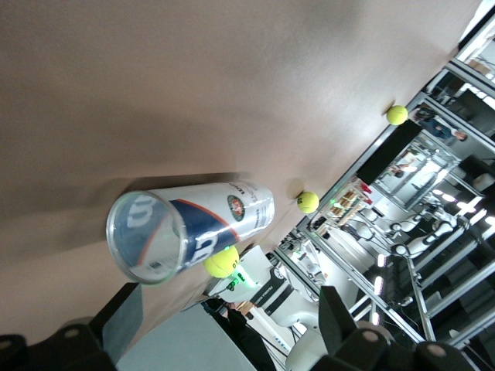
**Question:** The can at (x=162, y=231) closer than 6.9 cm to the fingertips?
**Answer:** no

